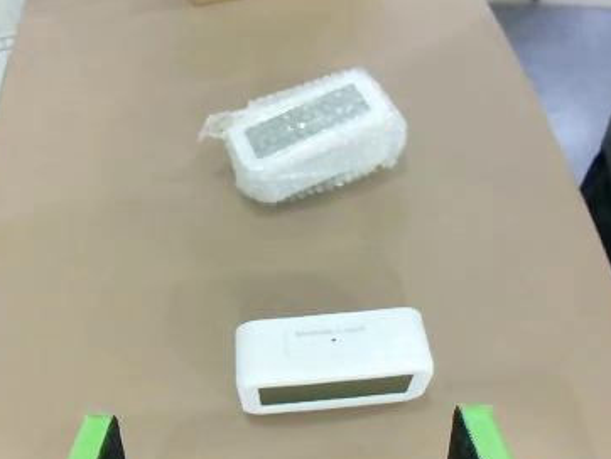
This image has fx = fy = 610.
**Question:** Which is more close to camera, the wrapped clock at (x=311, y=134) or the unwrapped clock at (x=335, y=358)?
**Answer:** the unwrapped clock

**Question:** Of the point at (x=130, y=112) and the point at (x=500, y=400), which lies nearer to the camera?
**Answer:** the point at (x=500, y=400)

**Question:** is the point at (x=513, y=81) further away than 140 centimeters from cam
**Answer:** nope

